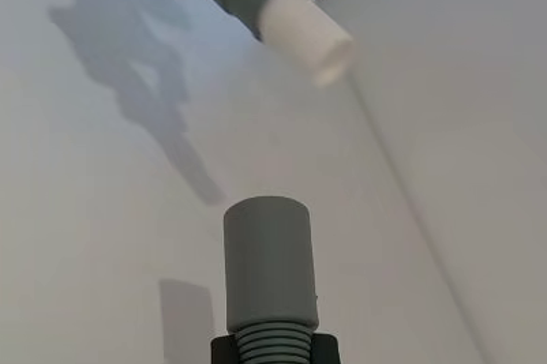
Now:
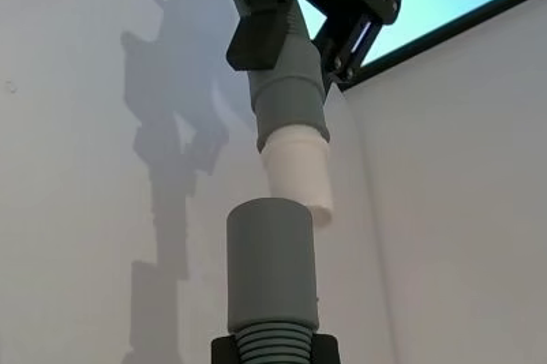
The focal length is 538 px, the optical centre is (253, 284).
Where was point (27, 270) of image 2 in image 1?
[24, 287]
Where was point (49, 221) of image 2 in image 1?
[30, 235]
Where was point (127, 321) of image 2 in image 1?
[136, 303]
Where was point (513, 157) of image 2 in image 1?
[480, 17]
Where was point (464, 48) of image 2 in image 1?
out of view
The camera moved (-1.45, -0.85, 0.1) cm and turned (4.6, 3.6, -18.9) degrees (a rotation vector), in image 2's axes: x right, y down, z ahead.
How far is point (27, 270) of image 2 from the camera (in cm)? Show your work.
Same point in image 1: (24, 287)
Lens distortion: small
Corrected for the turn = (24, 287) rotated by (-4.6, -3.6, 18.9) degrees = (-11, 248)
Disparity in x = -11 - 27 = -38 px
Pixels from centre = -11 - 253 = -264 px
Depth = (focal length * move right - pixels from centre * move ahead) / disparity = (538 * (-1.45) - (-264) * 0.1) / (-38) = (-780.1 - (-26.4)) / (-38) = -753.7 / (-38) = 19.8 cm
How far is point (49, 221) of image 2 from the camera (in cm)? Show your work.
Same point in image 1: (30, 235)
Lens distortion: small
Corrected for the turn = (30, 235) rotated by (-4.6, -3.6, 18.9) degrees = (14, 201)
Disparity in x = 14 - 49 = -35 px
Pixels from centre = 14 - 253 = -239 px
Depth = (focal length * move right - pixels from centre * move ahead) / disparity = (538 * (-1.45) - (-239) * 0.1) / (-35) = (-780.1 - (-23.9)) / (-35) = -756.2 / (-35) = 21.6 cm
